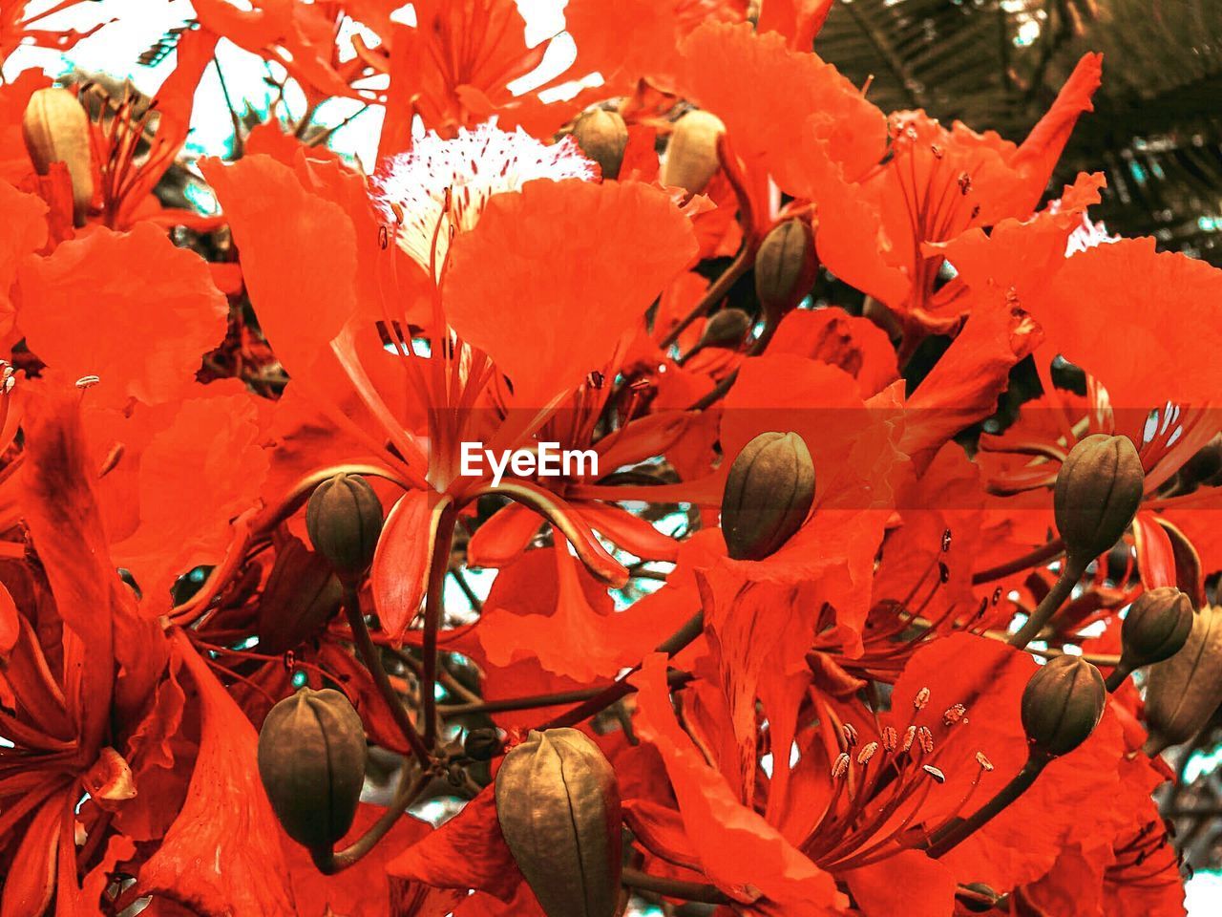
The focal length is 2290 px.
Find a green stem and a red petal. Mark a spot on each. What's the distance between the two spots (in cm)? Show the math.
Green stem: pixel (380, 672), depth ≈ 34.5 cm
Red petal: pixel (561, 278), depth ≈ 34.5 cm
Difference across the image ≈ 6.5 cm
Depth difference = 34.5 - 34.5 = 0.0 cm
Straight-line distance = √(difference across the image² + depth difference²) = √(6.5² + 0.0²) = 6.5 cm
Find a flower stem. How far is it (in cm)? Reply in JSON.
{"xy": [435, 616], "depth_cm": 34.9}
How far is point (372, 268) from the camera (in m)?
0.372
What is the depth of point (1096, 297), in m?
0.377
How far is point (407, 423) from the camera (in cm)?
37.6
